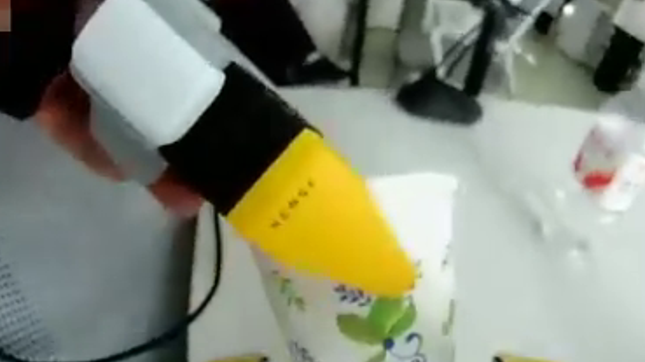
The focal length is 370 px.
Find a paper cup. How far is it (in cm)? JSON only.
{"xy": [373, 355], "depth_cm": 9.6}
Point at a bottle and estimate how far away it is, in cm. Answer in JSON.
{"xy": [617, 160], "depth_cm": 21.3}
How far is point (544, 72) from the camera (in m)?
2.875
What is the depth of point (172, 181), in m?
0.101
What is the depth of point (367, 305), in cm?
9.4
